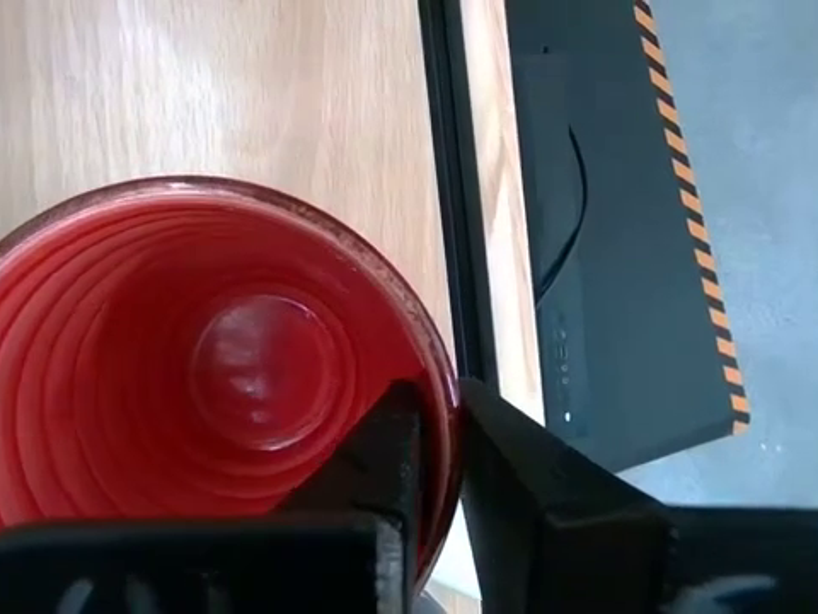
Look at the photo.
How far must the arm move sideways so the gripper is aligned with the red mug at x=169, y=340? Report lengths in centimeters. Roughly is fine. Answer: left 7
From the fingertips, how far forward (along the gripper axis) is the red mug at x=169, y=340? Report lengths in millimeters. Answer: 34
